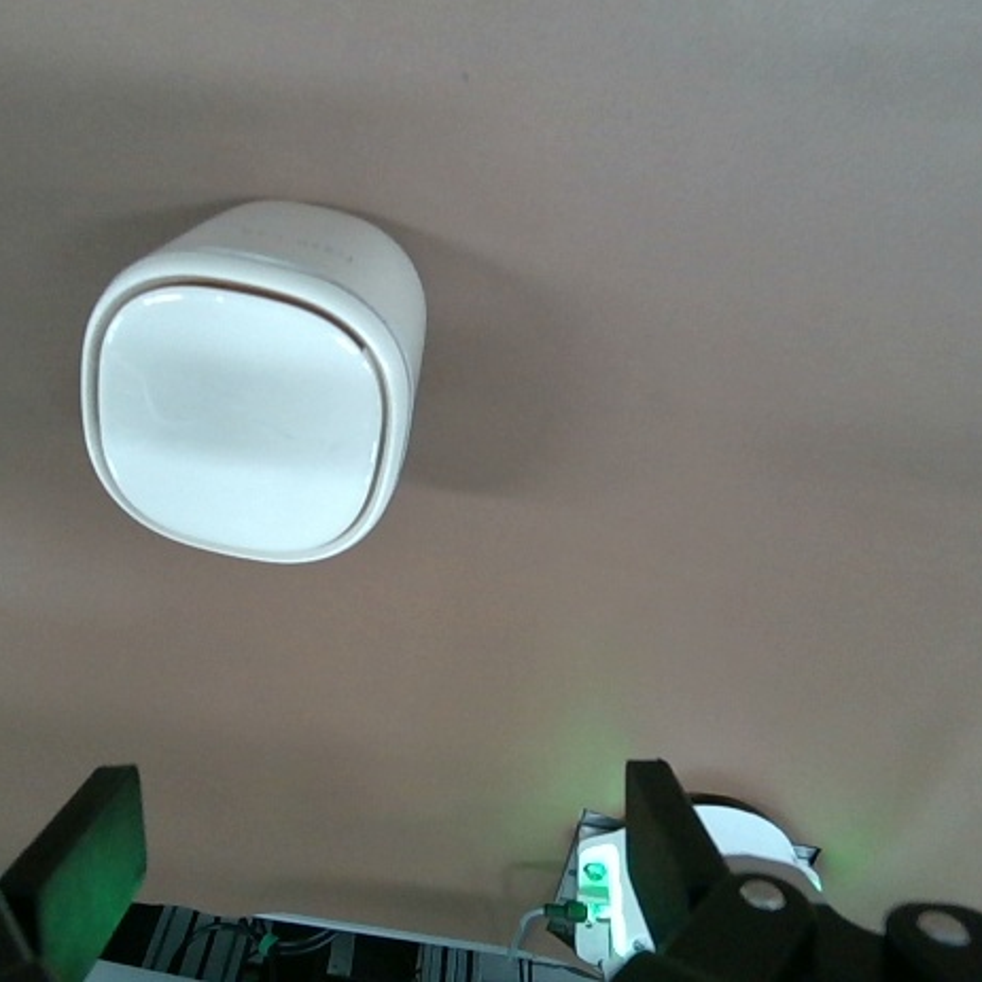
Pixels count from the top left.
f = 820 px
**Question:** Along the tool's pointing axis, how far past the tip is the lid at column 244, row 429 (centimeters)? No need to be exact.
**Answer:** 17 cm.

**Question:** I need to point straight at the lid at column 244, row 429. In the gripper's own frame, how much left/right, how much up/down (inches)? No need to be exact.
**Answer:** 3 in to the left / 2 in up.

